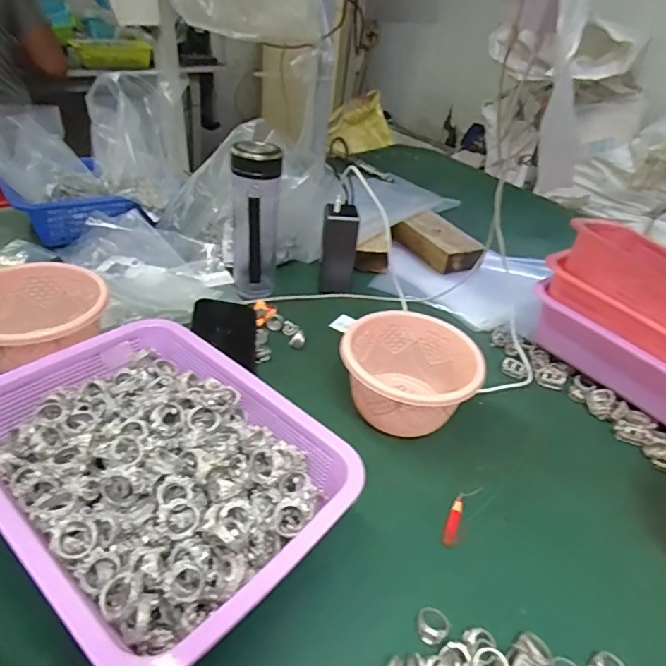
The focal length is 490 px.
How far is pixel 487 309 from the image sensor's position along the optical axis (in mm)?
753

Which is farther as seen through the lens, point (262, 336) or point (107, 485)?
point (262, 336)

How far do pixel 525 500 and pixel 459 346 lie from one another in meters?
0.178

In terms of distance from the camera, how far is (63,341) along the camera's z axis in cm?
49.2

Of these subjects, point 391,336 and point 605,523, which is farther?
point 391,336

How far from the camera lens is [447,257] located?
840 millimetres

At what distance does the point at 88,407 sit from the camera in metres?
0.453

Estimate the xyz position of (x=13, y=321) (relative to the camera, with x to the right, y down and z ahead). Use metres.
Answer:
(-0.374, -0.014, 0.574)

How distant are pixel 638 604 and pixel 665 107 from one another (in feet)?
6.834

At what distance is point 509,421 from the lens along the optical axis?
0.583m

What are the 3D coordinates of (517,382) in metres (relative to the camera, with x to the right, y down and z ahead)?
(0.241, 0.065, 0.640)

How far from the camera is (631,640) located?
1.306 feet

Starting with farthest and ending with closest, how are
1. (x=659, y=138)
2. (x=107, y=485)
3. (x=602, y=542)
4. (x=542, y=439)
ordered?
(x=659, y=138) > (x=542, y=439) > (x=602, y=542) > (x=107, y=485)

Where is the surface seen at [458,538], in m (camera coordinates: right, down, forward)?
(0.114, 0.186, 0.443)

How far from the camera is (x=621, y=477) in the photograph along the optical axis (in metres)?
0.531

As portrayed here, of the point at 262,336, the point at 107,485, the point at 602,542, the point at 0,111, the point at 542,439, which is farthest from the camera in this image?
the point at 0,111

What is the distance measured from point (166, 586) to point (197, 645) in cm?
4.9

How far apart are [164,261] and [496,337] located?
54.0 centimetres

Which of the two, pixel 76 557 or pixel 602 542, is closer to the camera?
pixel 76 557

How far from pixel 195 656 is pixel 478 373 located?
351 mm

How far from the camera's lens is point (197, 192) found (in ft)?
2.555

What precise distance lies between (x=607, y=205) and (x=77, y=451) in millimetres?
1874

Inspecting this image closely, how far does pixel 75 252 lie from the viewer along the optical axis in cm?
76.9
